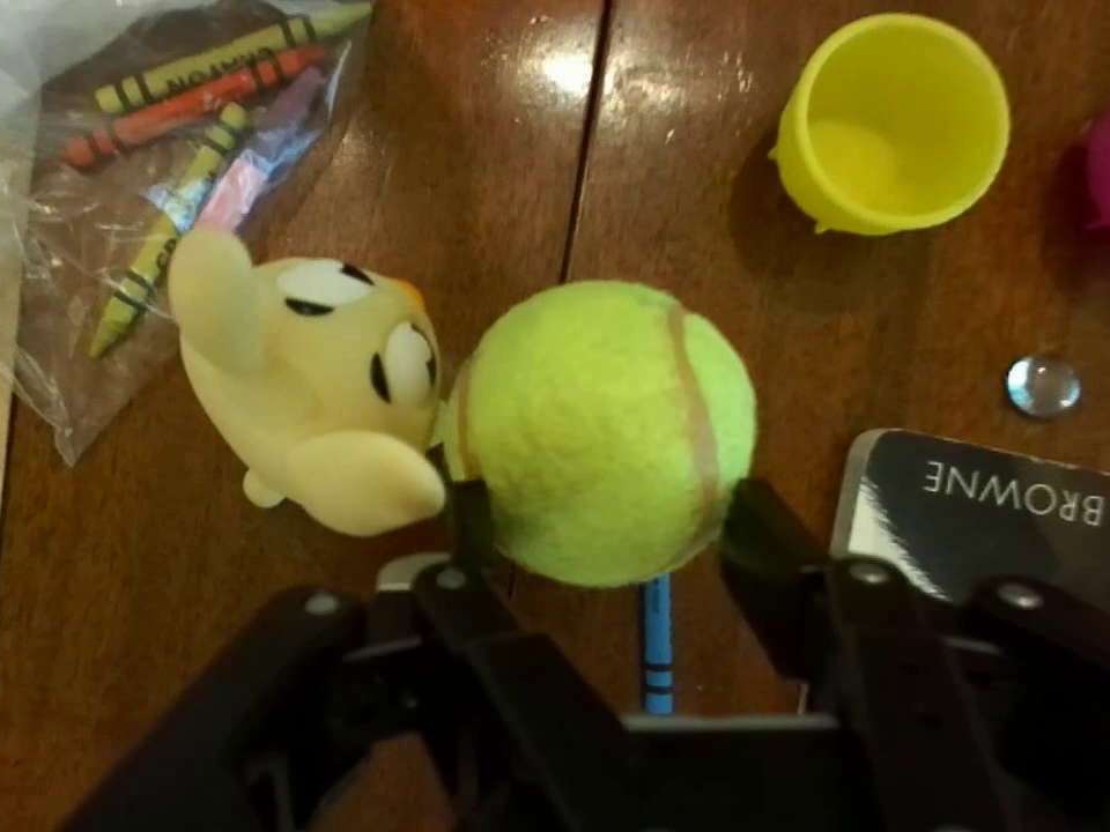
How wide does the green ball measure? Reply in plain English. The breadth of the green ball is about 5.6 cm.
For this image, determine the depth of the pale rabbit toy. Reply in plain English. The camera sees the pale rabbit toy at a depth of 15.9 cm.
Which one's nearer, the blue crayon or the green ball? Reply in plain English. Between the blue crayon and the green ball, the one that comes first in depth is the green ball.
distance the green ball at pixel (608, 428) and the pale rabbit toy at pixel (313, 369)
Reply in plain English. The green ball and the pale rabbit toy are 5.6 cm apart.
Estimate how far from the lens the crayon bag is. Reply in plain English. The camera's distance to the crayon bag comes out to 24.5 cm.
